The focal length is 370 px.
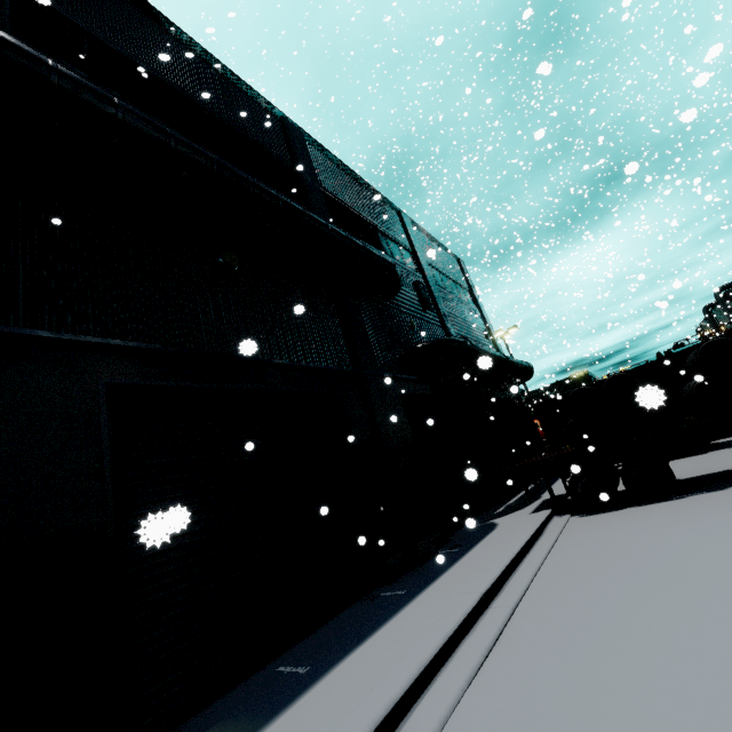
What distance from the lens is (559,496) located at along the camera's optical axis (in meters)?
11.5

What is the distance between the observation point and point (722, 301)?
202 ft

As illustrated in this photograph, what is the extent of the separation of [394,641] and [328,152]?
16.0 metres

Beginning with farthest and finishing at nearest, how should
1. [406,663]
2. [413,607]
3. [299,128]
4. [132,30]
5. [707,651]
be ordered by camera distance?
[299,128] > [132,30] > [413,607] > [406,663] > [707,651]

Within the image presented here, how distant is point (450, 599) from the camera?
229 inches

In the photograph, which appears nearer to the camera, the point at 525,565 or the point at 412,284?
the point at 525,565

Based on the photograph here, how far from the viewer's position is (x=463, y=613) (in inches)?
199

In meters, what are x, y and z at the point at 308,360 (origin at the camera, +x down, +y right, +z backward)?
(-0.12, -1.38, -8.74)

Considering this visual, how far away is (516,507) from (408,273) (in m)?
10.6

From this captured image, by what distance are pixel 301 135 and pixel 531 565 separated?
14953 millimetres

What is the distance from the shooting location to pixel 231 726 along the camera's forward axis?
4.05 metres

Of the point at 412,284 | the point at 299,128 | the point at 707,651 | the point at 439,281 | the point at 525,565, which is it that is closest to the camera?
the point at 707,651

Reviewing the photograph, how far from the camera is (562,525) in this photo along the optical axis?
8.98m

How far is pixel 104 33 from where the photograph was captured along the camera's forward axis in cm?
805

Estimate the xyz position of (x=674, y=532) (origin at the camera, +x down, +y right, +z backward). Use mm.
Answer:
(2952, 5468, -6492)

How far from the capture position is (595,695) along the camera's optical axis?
10.6 ft

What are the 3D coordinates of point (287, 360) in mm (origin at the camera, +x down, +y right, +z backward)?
(-115, -1753, -8188)

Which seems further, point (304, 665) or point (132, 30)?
point (132, 30)

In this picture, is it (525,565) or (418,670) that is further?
(525,565)

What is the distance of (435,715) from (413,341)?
11.5 m

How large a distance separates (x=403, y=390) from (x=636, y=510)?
20.6ft

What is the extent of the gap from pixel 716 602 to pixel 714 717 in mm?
1946

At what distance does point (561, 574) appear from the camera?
6.18 metres
